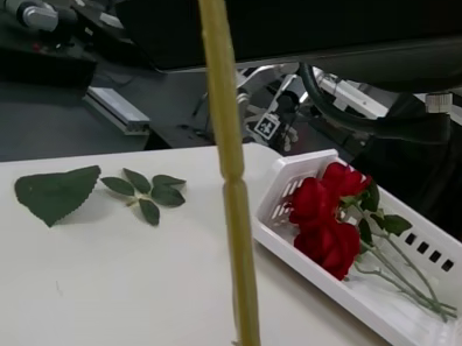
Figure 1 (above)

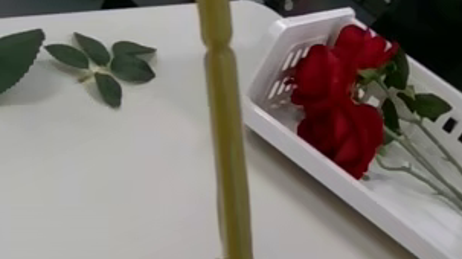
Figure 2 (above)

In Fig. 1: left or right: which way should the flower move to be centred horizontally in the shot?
Left.
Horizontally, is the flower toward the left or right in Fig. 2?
Right.
